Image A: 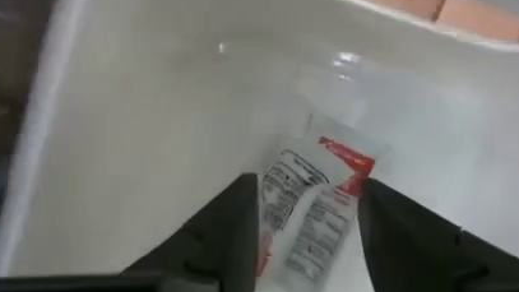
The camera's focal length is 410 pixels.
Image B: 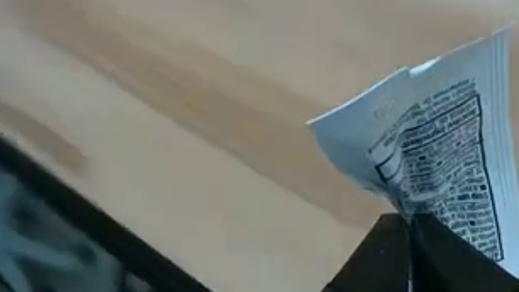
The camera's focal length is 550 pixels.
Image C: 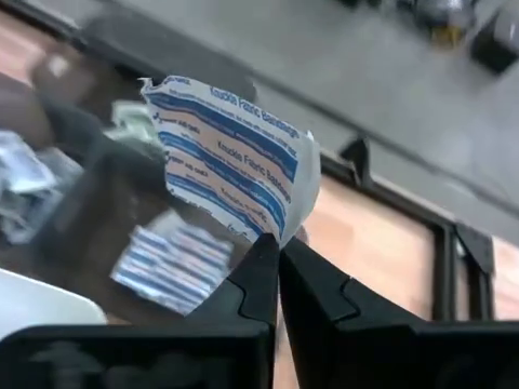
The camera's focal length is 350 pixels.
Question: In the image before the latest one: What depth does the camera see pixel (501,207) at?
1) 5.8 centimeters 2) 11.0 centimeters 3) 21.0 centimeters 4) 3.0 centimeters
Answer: 2) 11.0 centimeters

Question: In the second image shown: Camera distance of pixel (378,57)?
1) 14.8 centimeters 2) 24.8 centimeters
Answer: 1) 14.8 centimeters

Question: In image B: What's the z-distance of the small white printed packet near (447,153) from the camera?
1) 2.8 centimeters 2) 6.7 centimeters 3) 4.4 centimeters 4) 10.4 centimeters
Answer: 4) 10.4 centimeters

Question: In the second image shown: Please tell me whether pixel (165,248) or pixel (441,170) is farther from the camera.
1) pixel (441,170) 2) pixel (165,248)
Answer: 2) pixel (165,248)

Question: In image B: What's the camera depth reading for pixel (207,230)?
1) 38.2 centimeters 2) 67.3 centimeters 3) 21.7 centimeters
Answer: 3) 21.7 centimeters

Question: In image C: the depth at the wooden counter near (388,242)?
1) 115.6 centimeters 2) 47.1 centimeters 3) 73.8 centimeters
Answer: 2) 47.1 centimeters

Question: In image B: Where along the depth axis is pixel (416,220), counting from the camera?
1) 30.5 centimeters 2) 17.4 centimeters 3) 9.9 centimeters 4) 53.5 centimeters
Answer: 3) 9.9 centimeters

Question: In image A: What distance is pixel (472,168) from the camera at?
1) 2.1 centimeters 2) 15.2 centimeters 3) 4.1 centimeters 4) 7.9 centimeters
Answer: 2) 15.2 centimeters

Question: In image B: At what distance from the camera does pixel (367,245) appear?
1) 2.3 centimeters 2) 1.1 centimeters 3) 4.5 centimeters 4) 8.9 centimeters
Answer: 4) 8.9 centimeters

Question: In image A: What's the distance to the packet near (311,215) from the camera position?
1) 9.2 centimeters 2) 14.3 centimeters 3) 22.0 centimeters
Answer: 2) 14.3 centimeters

